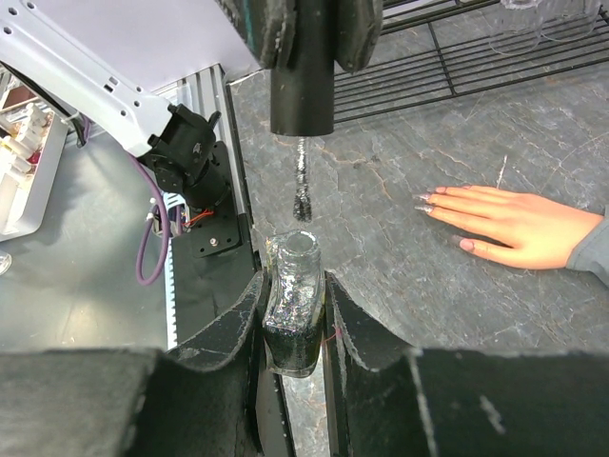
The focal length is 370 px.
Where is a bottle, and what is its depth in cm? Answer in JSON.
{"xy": [301, 328], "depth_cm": 10.1}
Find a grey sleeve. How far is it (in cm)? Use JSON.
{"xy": [591, 254], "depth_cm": 34.0}
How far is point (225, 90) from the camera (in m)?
0.673
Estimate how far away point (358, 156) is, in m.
0.516
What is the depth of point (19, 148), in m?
0.645
